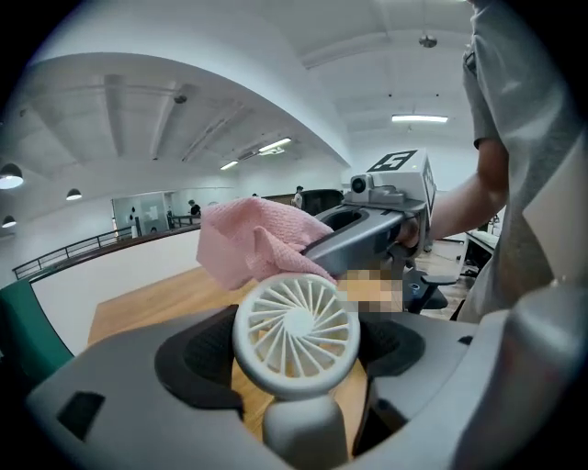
1. From where this photo was taken, how far away is the surface at column 186, row 254?
approximately 0.701 metres
2. For this image, determine the depth of the pink knitted cloth at column 253, row 242.
approximately 0.093 metres
3. Which is nearer to the camera, would you say: the surface at column 345, row 149 or the surface at column 286, row 293?
the surface at column 286, row 293
4. Looking at this photo, is the surface at column 211, row 299 farther from the camera than the surface at column 248, row 201? Yes or no?
yes
